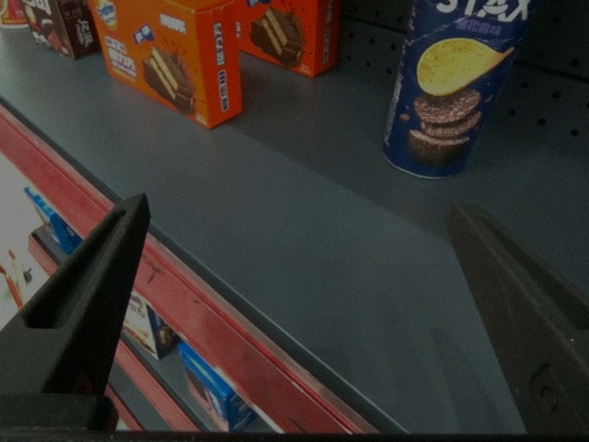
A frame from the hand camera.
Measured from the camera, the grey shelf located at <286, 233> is 29.6 cm away.
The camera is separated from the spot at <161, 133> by 37.9 cm.
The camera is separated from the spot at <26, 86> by 43.2 cm.
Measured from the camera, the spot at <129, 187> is 32.4 cm away.
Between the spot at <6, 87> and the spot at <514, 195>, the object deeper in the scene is the spot at <6, 87>.
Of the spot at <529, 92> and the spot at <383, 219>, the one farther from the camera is the spot at <529, 92>.
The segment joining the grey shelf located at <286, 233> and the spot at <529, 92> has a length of 26.9 cm.
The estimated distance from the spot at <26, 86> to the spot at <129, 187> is 23.0 cm.
